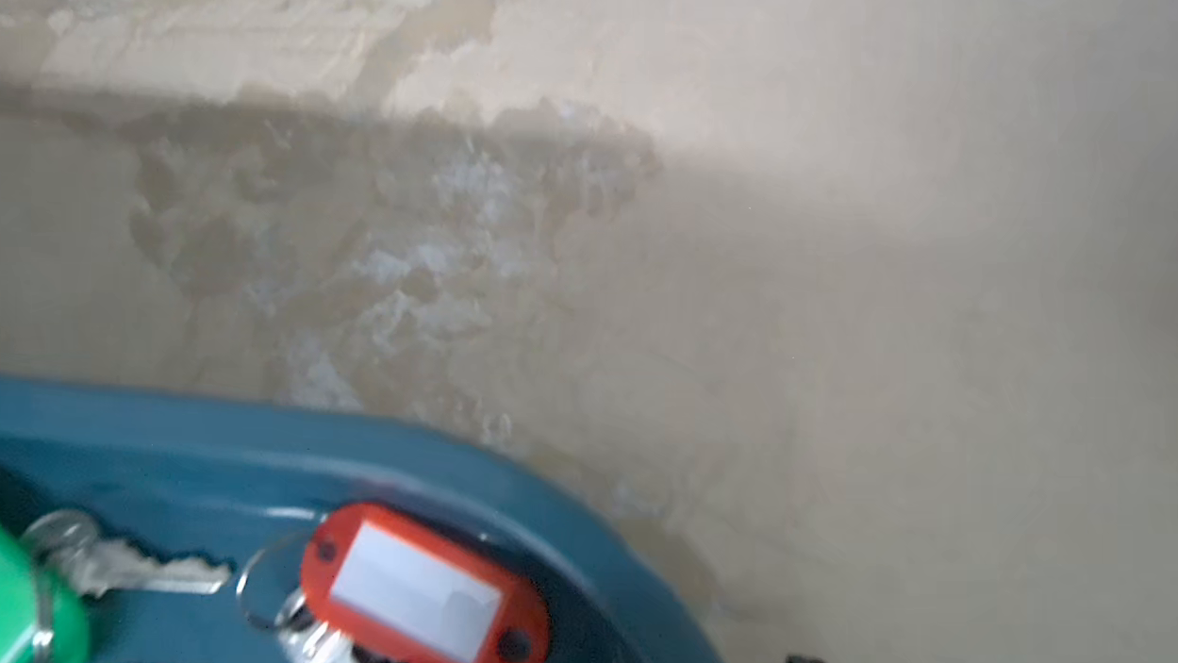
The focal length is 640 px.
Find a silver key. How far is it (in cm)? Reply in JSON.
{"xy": [98, 563], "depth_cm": 13.4}
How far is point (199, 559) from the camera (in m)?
0.134
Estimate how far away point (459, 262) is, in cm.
14.2
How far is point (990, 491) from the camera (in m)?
0.119
